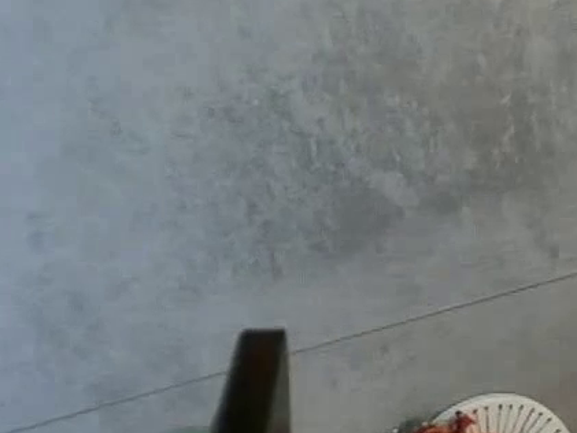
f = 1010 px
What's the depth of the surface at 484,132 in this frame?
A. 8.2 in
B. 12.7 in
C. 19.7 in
C.
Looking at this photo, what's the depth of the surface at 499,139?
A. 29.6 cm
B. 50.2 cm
B.
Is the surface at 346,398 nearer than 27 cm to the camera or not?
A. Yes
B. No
B.
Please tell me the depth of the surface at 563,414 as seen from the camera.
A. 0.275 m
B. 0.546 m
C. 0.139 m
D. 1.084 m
B.
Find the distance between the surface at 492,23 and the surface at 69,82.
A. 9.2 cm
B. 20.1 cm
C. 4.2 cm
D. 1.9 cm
B.
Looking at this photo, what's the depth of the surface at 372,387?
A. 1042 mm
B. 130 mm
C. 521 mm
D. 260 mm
C.
